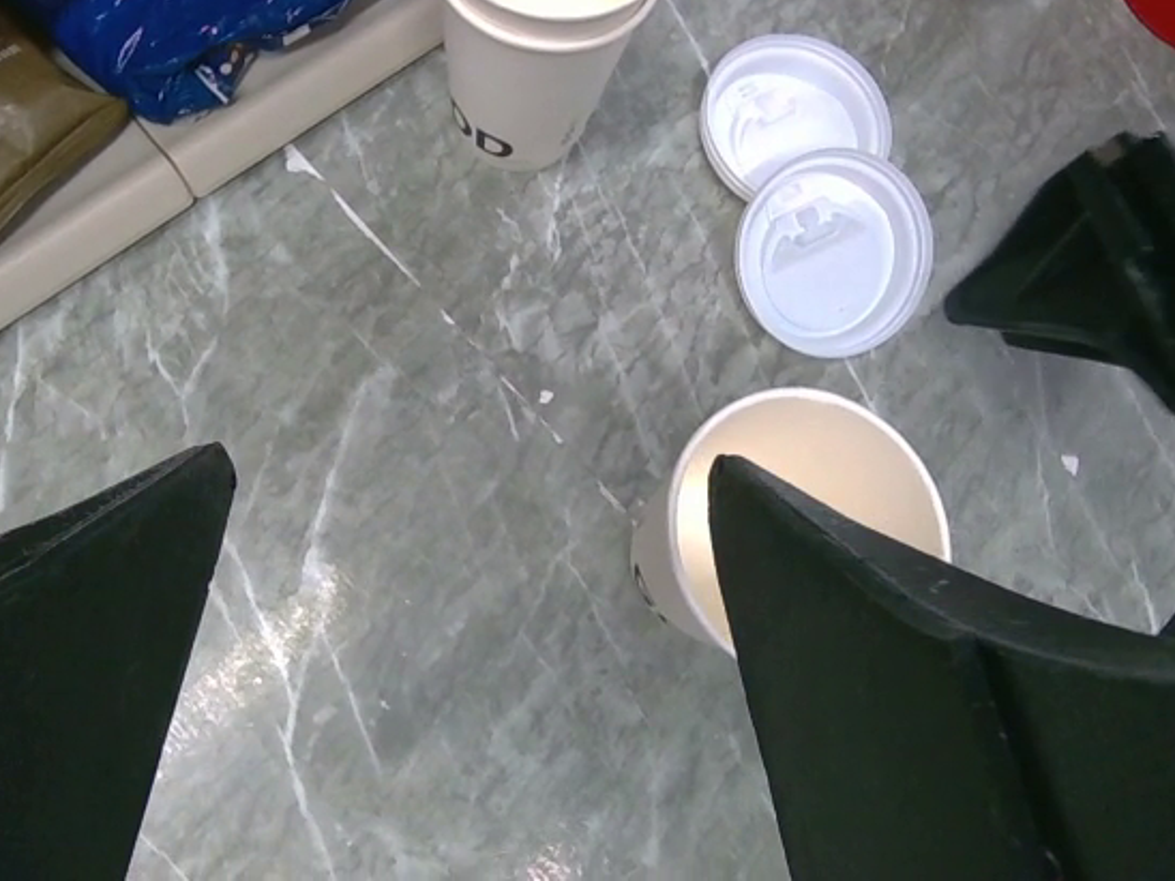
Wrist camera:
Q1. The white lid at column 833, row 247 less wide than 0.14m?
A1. yes

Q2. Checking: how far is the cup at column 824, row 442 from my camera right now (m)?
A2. 0.28m

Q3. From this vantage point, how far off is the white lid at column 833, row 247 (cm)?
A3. 38cm

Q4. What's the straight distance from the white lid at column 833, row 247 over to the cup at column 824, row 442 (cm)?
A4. 14cm

